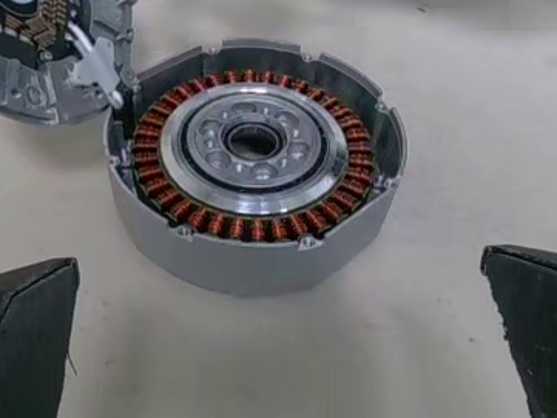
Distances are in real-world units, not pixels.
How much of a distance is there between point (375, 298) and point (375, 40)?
0.378 ft

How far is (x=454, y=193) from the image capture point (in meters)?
0.203

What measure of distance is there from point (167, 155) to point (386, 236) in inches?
2.78

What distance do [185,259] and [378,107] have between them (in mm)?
75

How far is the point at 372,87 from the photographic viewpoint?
190 mm

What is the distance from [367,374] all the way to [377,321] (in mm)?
16

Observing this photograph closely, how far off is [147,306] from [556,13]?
220 millimetres

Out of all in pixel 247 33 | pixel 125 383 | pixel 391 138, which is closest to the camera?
pixel 125 383

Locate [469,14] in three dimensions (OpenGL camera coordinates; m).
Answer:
(0.080, 0.082, -0.264)

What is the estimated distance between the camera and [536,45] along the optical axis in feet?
0.843

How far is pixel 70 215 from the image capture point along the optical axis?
0.580 ft

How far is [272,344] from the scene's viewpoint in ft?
0.530

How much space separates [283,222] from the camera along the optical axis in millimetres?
161

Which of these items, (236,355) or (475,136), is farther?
(475,136)

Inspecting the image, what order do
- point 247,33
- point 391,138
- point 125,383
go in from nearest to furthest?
point 125,383 < point 391,138 < point 247,33

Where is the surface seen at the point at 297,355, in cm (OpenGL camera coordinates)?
(0.5, -3.8, -16.1)

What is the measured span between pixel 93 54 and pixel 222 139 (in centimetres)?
4.3

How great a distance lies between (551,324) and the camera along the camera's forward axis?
0.296 ft

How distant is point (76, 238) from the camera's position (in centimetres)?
17.2

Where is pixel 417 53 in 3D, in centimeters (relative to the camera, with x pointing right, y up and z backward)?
(5.4, 6.1, -24.4)

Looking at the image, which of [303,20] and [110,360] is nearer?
[110,360]

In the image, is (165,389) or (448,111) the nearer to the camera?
(165,389)

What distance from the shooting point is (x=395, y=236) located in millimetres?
189
